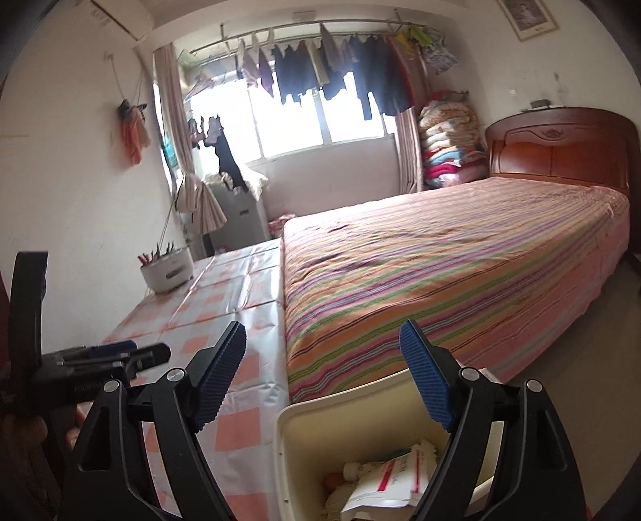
Question: closest to cam between pixel (454, 252) and pixel (292, 129)?
Answer: Pixel (454, 252)

Question: how far away is pixel (324, 75) from the camera in this shot
Roughly is fine.
Answer: 6 ft

Question: What's the distance from my viewpoint to pixel (219, 187)? Roughly is fine.
Answer: 6 ft

Question: What distance separates pixel (241, 91) from the camera? Roughly is fine.
Answer: 7 ft

Question: Estimate how far pixel (328, 114) lies from pixel (241, 91) in the physical scene. Roughly is fine.
Answer: 4 ft

Question: From where this photo was taken, how far away is pixel (328, 114)? Roughly is fine.
Answer: 8 ft

Question: How far do you reckon pixel (219, 187) is from pixel (454, 252)? Roughly is fine.
Answer: 7 ft

Question: Pixel (287, 176): less than 4 ft from camera? Answer yes or no.
Answer: No

